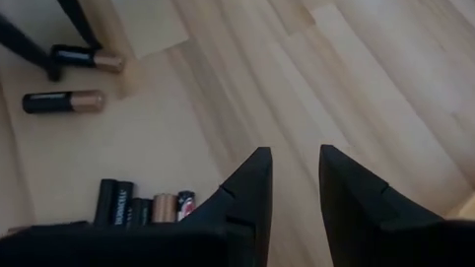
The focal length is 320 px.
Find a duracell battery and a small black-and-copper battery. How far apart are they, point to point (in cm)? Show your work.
Duracell battery: at (68, 101), depth ≈ 21.4 cm
Small black-and-copper battery: at (102, 59), depth ≈ 22.8 cm
Gap in the image plane ≈ 3.4 cm
Depth gap = 22.8 − 21.4 = 1.4 cm
Total distance = √(gap in the image plane² + depth gap²) = √(3.4² + 1.4²) = 3.7 cm
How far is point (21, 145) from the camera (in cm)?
21.1
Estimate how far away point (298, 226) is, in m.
0.20
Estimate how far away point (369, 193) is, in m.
0.07
